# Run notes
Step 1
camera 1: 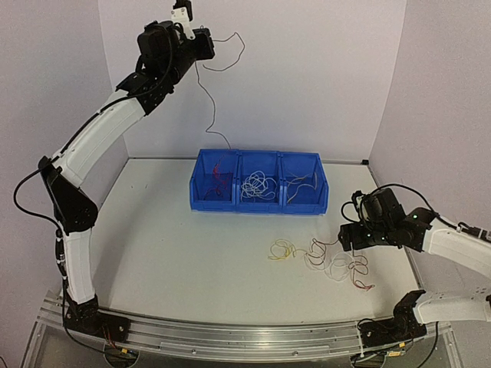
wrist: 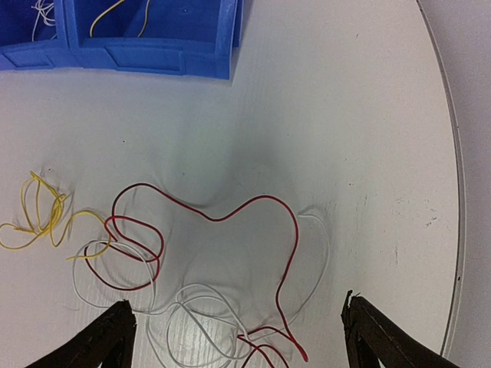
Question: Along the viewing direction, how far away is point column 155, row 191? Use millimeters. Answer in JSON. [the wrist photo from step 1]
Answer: {"value_mm": 217}

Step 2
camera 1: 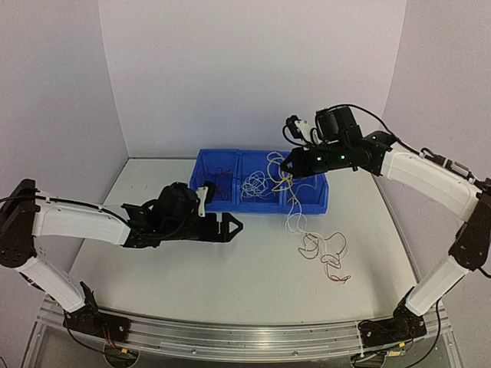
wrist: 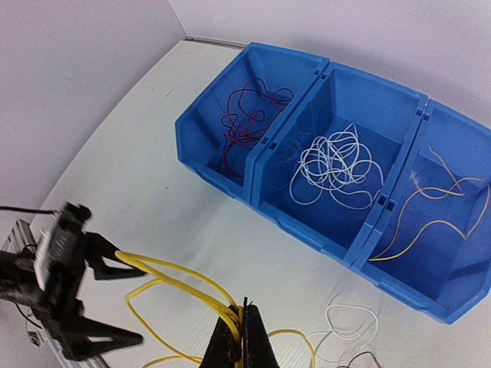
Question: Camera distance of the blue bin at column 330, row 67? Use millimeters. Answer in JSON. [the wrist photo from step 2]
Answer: {"value_mm": 345}

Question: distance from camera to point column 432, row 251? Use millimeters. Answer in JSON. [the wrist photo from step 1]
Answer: {"value_mm": 216}

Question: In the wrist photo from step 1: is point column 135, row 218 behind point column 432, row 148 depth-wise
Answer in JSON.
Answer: {"value": false}

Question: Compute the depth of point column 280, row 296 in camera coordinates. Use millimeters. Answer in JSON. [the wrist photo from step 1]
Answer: {"value_mm": 203}

